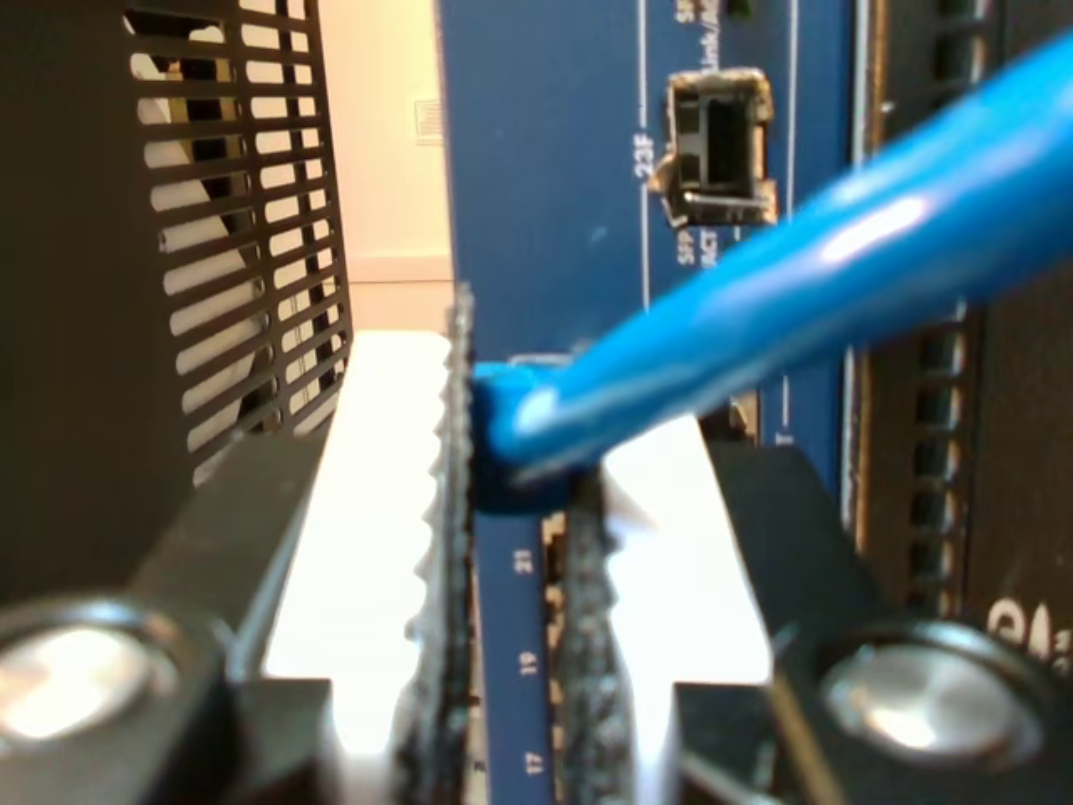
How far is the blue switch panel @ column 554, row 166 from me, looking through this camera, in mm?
It's 113mm away.
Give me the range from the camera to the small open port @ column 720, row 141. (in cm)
Around 11.0cm.
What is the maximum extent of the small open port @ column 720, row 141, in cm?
It measures roughly 1.6cm.
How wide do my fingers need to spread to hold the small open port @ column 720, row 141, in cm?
1.1cm
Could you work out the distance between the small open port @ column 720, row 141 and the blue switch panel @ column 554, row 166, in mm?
About 18mm.
